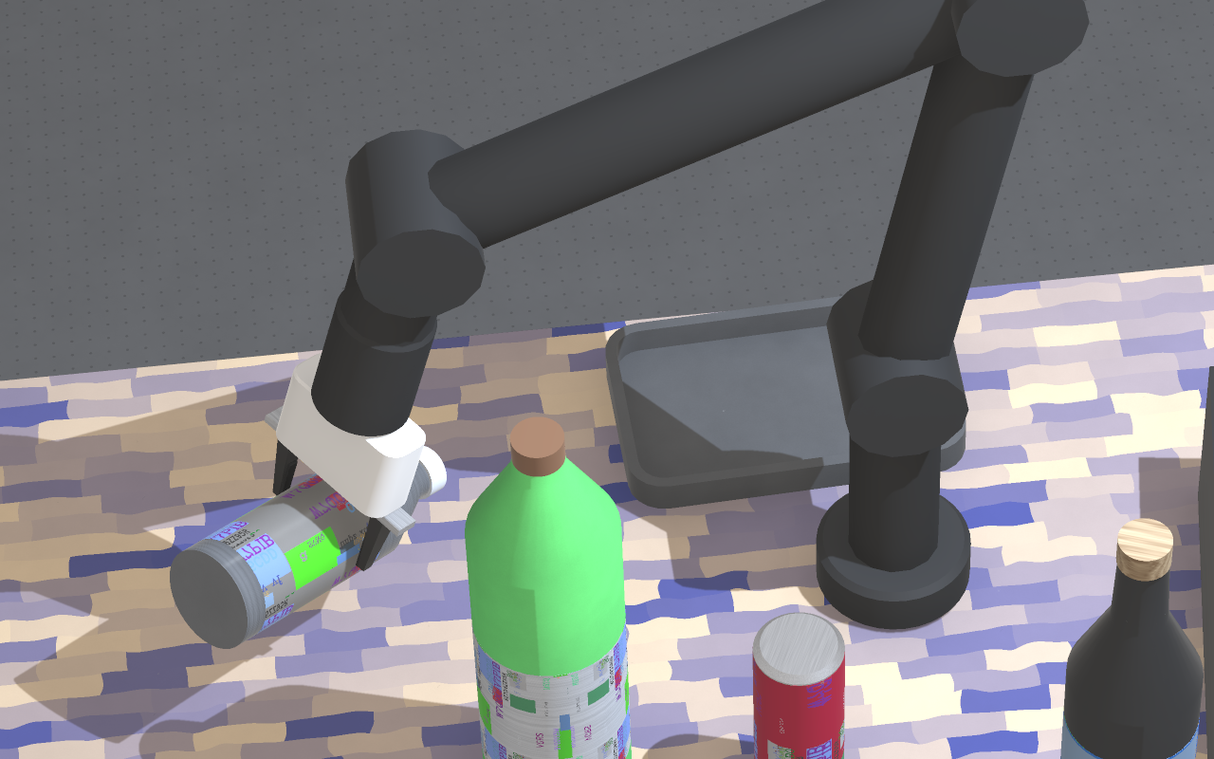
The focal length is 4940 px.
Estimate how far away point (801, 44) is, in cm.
267.8
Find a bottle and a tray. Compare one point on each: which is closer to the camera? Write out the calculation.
Bottle: at (548, 607), depth ≈ 275.1 cm
Tray: at (732, 405), depth ≈ 312.9 cm
Comparison: 275.1 < 312.9
Answer: bottle
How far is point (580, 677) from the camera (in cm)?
280.5
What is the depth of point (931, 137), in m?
2.734
